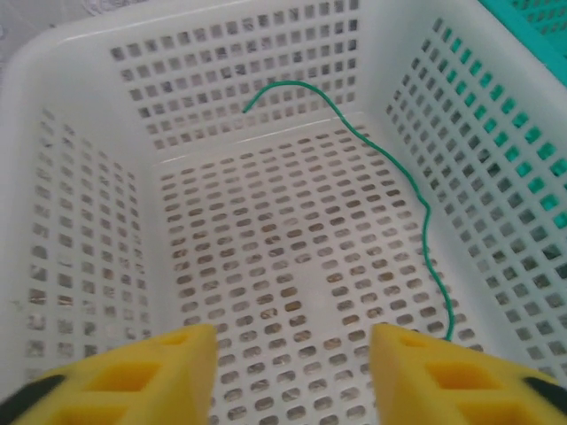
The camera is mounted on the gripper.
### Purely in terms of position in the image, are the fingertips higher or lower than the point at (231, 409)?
higher

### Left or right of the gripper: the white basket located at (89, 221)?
left

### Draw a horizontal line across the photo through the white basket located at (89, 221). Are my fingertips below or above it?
below

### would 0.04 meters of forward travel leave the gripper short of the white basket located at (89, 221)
yes

